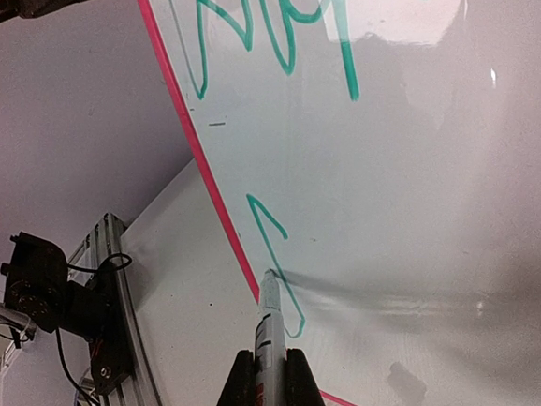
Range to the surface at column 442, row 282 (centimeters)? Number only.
8.7

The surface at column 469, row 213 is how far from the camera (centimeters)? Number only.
7.1

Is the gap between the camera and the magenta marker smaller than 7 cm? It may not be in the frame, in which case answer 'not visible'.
not visible

